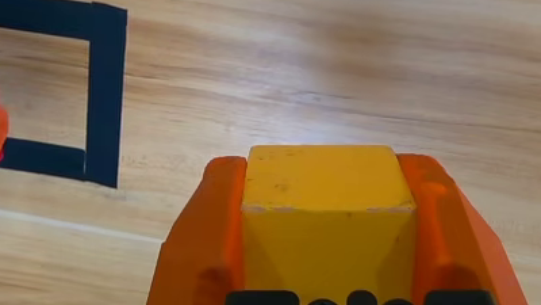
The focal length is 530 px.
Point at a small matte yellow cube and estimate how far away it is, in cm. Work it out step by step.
Pixel: (326, 209)
Edges: (244, 227), (415, 227)
Span in the image = 415 - 244 = 171 px
Actual span ~ 3.8 cm
Distance = focal length * actual span / span in the image = 530 * 3.8 / 171 = 11.8 cm
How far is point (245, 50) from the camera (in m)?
0.278
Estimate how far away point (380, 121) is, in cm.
28.4
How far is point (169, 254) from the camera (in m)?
0.106
